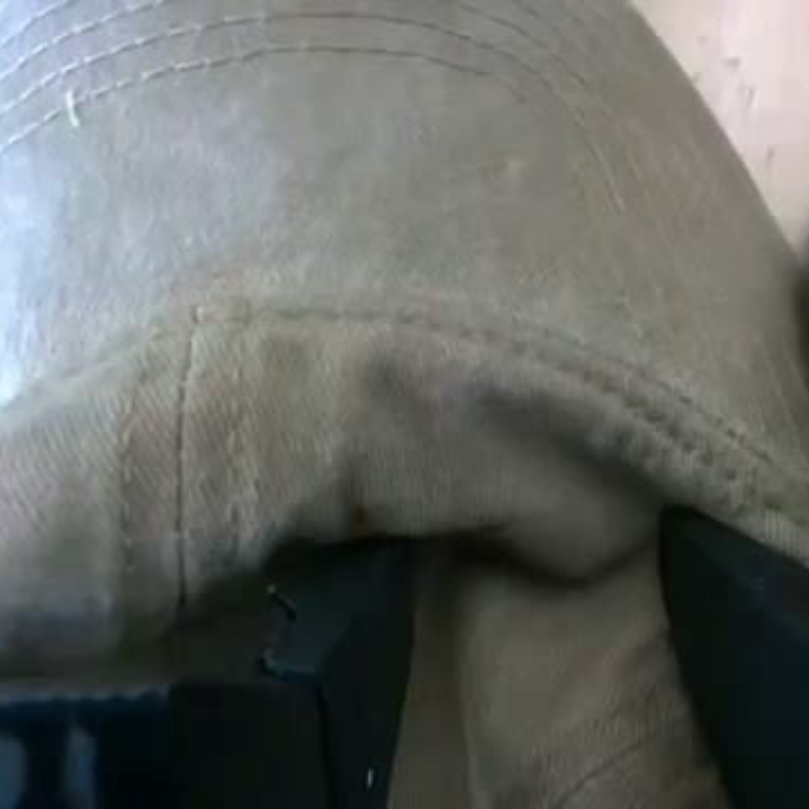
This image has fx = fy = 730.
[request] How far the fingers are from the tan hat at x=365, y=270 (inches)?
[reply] Approximately 1.9 in
